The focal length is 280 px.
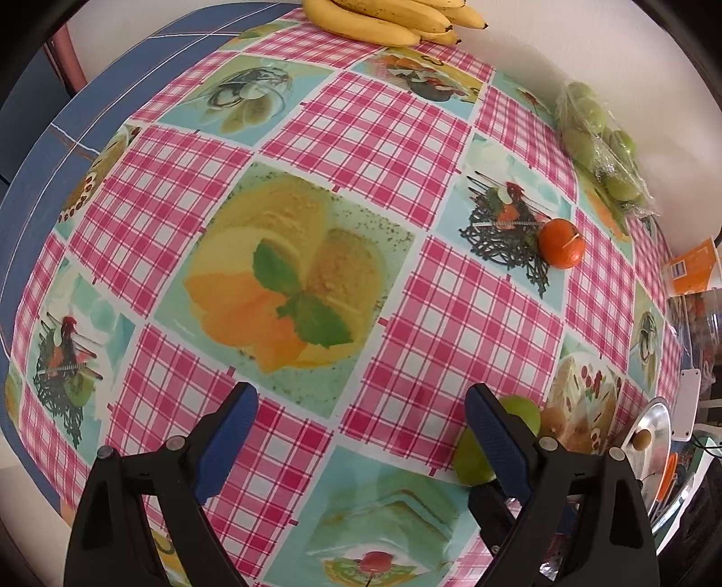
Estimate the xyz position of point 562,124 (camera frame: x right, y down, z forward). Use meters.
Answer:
(0.229, -0.210, 0.194)

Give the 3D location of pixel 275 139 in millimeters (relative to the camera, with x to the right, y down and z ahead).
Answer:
(-57, -116, 156)

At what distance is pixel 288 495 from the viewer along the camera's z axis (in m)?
0.120

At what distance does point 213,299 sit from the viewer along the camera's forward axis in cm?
13.3

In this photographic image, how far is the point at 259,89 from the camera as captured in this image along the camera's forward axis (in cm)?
16.3

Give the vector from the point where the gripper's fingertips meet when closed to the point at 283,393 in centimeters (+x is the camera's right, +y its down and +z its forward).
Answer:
(-3.8, 0.7, 0.0)

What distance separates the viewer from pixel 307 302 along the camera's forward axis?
141mm

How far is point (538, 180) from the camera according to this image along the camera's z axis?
0.610 ft

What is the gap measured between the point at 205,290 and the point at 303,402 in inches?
3.13

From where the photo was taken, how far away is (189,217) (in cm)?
13.9

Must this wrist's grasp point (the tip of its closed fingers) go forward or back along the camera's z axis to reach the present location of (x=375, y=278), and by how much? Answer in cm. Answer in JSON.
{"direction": "forward", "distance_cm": 1.8}

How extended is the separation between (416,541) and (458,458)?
0.209ft

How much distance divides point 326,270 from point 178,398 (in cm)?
10.7

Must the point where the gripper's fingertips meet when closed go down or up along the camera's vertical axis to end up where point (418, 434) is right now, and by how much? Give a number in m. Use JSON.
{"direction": "down", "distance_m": 0.032}

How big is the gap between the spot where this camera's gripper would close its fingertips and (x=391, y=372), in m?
0.020

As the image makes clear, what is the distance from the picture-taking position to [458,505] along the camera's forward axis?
0.430 feet

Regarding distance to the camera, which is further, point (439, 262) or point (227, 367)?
point (439, 262)

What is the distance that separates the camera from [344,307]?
14.3 centimetres

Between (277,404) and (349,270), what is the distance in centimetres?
7.9

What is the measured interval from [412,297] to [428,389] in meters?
0.051

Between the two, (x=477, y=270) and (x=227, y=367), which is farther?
(x=477, y=270)

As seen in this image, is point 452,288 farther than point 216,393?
Yes

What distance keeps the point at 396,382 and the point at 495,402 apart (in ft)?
0.191

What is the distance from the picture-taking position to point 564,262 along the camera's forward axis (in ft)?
0.504

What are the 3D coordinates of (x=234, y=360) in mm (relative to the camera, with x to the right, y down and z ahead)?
(-64, 26, 130)
